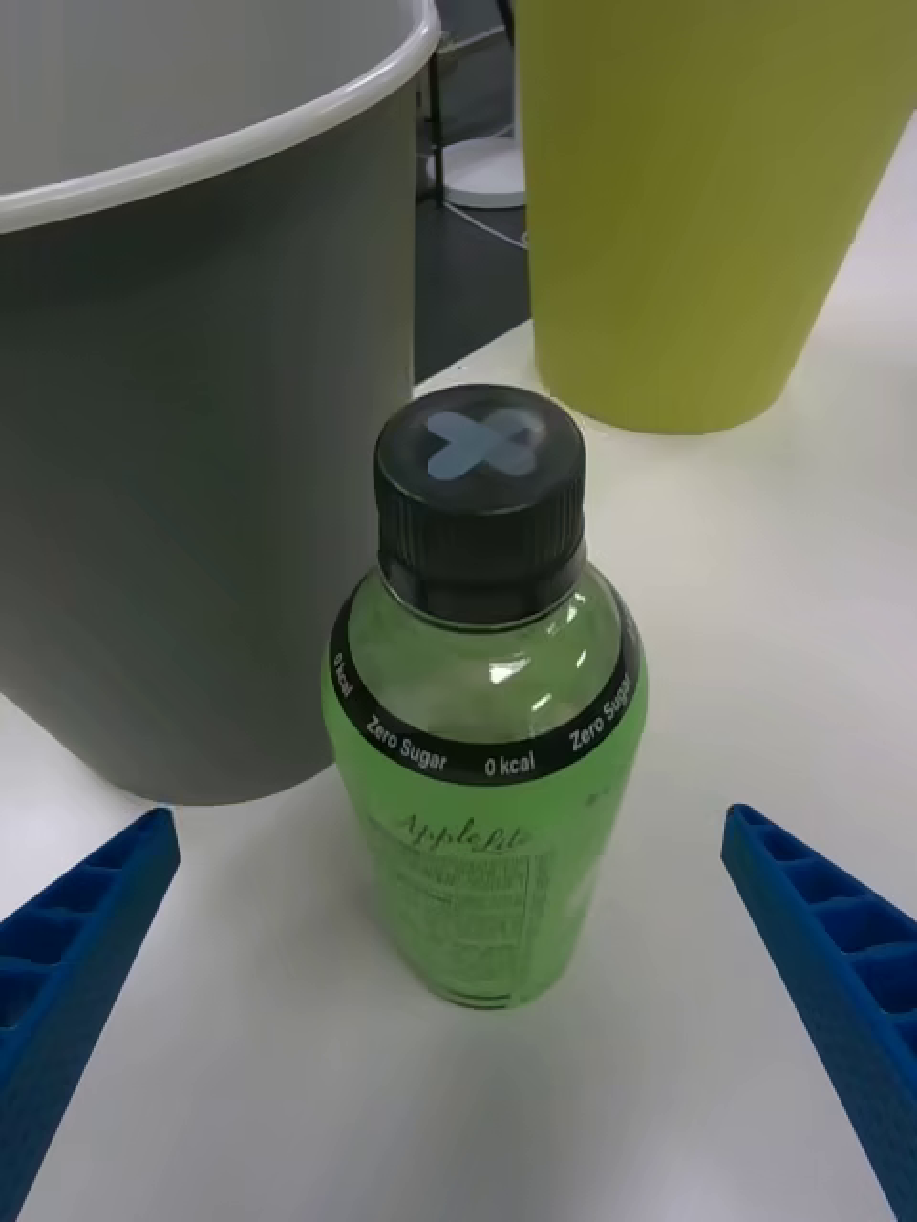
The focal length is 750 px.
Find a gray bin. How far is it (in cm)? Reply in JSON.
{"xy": [190, 480], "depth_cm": 16.8}
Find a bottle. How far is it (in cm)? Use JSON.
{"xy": [490, 766], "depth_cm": 12.1}
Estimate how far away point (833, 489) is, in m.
0.396
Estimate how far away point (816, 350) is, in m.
0.482
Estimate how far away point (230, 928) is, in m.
0.267
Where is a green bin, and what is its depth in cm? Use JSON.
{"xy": [690, 189], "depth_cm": 32.2}
